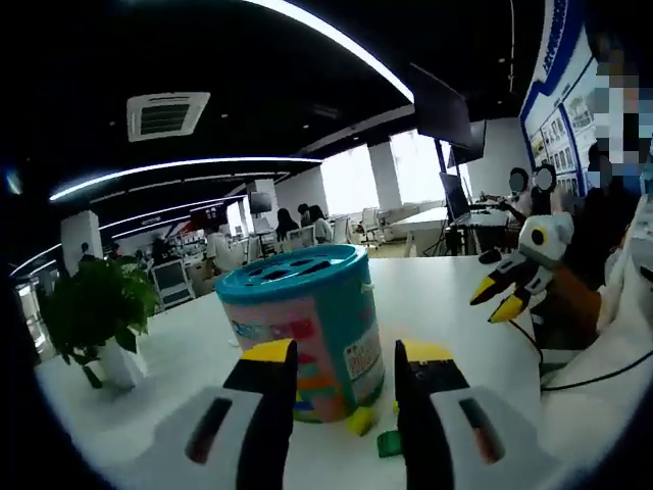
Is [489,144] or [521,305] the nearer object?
[521,305]

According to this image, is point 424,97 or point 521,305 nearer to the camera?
point 521,305

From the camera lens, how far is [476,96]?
2.56 meters

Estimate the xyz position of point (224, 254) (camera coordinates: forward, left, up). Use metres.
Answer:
(2.417, 1.447, -0.076)

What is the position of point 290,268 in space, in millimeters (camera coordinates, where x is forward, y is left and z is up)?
(273, 65, -26)

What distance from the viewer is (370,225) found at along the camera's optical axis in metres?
4.71

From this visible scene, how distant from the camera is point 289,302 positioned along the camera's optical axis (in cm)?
18.1

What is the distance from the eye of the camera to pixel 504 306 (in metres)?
0.21

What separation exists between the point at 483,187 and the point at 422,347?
4716 mm

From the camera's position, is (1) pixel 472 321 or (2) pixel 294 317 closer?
(2) pixel 294 317

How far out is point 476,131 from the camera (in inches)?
50.38

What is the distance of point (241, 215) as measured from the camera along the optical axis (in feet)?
18.66

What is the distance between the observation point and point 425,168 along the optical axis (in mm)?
4370

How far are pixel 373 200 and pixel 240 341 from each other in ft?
17.29

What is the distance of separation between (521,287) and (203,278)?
121.10 inches

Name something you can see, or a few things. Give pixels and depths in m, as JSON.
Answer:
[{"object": "teal bucket", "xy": [306, 327], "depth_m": 0.188}, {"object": "white table", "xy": [459, 306], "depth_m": 0.429}]

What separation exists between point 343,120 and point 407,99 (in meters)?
1.42

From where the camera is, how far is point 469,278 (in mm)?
559
